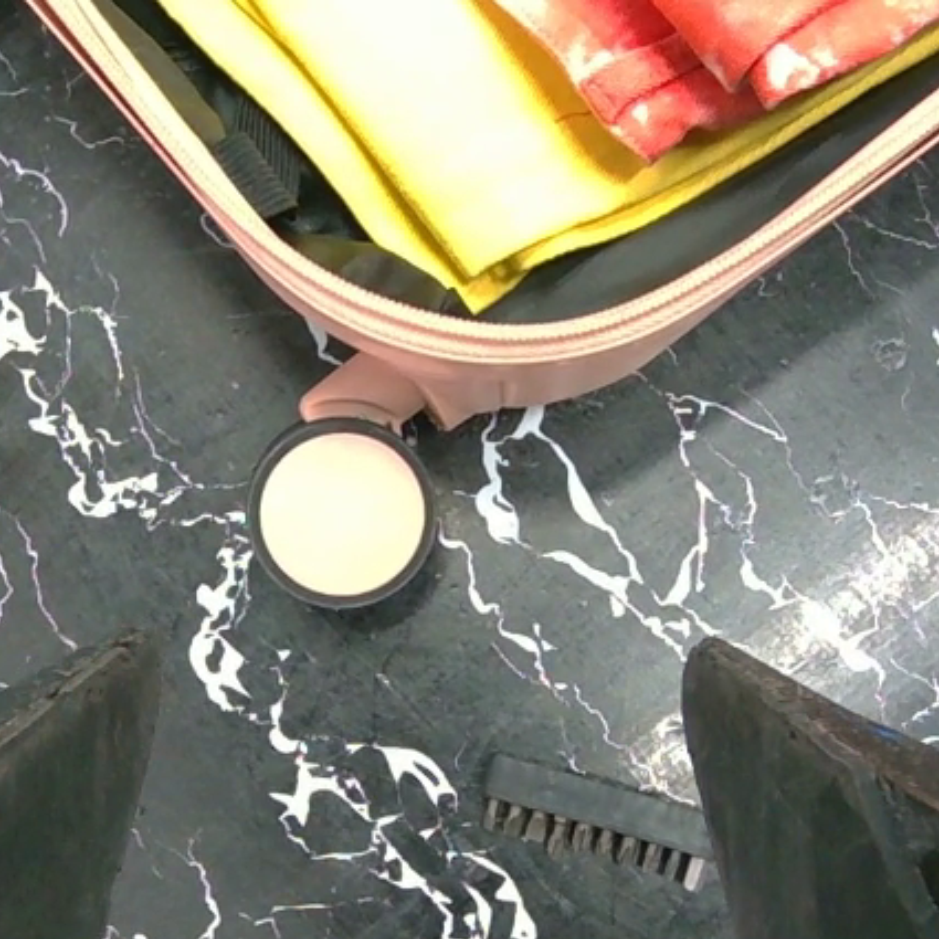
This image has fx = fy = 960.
**In which direction, left or right, would the red cloth near x=679, y=65 travel across the frame if it were taken away from the middle?
A) right B) left**
A

**Stitching this image onto the right end of a panorama, would the red cloth near x=679, y=65 sit nearer the stitch line than the far edge?
A) yes B) no**
B

